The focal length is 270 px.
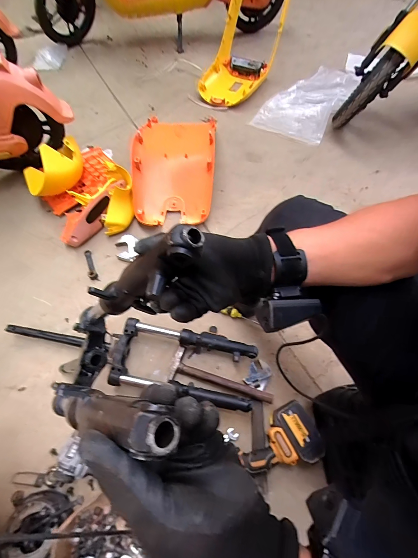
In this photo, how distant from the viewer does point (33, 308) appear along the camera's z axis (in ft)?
2.690

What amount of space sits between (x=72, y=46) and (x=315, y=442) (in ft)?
8.221

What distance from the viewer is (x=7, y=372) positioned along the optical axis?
2.381 ft

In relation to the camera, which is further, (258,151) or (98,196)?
(258,151)

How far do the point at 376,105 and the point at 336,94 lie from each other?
0.967ft

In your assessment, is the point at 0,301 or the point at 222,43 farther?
the point at 222,43

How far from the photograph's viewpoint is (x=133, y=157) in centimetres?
101.5

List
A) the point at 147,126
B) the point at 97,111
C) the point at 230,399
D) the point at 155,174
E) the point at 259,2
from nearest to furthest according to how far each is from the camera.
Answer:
1. the point at 230,399
2. the point at 155,174
3. the point at 147,126
4. the point at 97,111
5. the point at 259,2

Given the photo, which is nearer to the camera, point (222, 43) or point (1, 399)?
point (1, 399)

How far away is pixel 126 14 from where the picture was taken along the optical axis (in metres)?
1.736

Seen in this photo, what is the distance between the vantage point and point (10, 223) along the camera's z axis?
1.046m

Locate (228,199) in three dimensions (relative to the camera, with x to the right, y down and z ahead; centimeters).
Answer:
(7.9, -31.6, 106.7)

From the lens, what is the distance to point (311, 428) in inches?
23.11

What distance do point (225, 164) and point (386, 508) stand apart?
1147mm

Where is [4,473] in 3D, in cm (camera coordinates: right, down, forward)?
(-47.7, 45.4, 61.6)

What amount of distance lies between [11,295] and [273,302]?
0.899 m

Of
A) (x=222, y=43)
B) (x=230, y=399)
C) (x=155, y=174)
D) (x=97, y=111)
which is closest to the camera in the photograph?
(x=230, y=399)

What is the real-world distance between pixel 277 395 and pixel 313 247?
541 mm

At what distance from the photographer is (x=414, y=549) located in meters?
0.285

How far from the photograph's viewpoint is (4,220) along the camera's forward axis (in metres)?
1.053

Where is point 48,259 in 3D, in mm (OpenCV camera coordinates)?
(-552, -68, 919)

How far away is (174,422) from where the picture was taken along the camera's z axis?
157 mm

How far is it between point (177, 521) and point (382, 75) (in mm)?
1379
